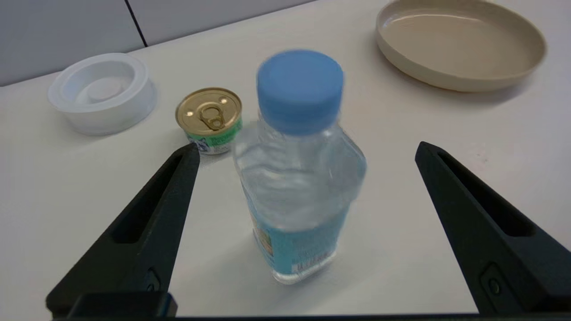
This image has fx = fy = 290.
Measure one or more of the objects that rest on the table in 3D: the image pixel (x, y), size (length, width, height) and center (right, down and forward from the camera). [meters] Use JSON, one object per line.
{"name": "clear plastic bottle", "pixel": [300, 174], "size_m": [0.054, 0.045, 0.176], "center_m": [0.008, 0.030, 0.169]}
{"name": "small tin can", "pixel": [210, 118], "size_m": [0.068, 0.064, 0.035], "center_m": [-0.078, -0.039, 0.310]}

